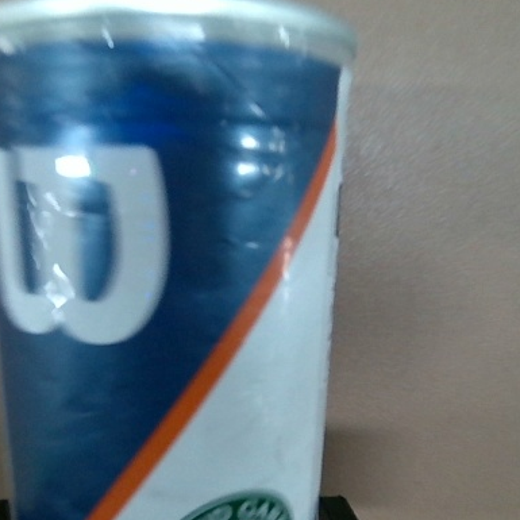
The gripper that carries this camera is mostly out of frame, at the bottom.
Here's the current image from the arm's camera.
<question>Fingertips: closer than 20 centimeters to the can?</question>
<answer>Yes</answer>
